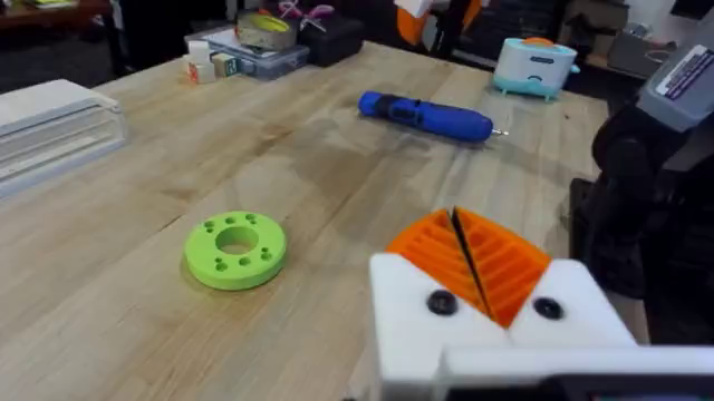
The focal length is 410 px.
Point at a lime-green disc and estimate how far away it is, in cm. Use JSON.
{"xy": [237, 244], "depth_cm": 38.9}
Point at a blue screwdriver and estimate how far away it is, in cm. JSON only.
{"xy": [450, 121], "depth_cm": 59.6}
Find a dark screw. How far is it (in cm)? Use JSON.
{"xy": [442, 304], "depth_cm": 10.9}
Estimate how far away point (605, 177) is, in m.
0.433
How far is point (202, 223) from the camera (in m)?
0.381
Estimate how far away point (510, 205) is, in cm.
49.9
